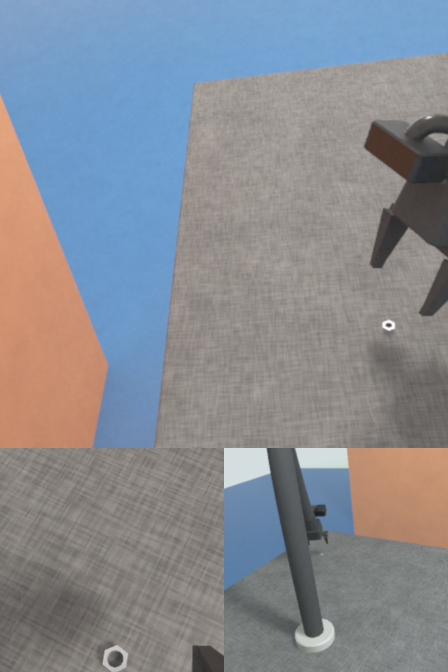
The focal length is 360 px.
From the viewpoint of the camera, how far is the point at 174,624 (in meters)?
0.159

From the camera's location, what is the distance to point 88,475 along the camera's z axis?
18.9 cm

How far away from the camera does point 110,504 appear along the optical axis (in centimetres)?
18.2

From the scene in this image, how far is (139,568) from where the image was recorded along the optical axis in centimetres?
16.9

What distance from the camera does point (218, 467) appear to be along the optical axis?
18.5 cm

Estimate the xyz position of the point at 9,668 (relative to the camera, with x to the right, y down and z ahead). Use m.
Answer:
(-0.043, 0.045, 0.159)

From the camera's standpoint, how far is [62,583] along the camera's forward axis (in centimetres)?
17.0

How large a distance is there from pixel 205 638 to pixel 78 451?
0.379 ft

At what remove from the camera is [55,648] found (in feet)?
0.524

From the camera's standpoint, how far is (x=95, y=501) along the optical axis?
183mm

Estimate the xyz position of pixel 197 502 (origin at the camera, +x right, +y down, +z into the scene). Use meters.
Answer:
(0.043, -0.029, 0.179)

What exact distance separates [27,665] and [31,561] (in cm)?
4.7

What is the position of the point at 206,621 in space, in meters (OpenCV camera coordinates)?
(0.042, 0.027, 0.158)

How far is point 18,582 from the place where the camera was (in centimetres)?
17.2
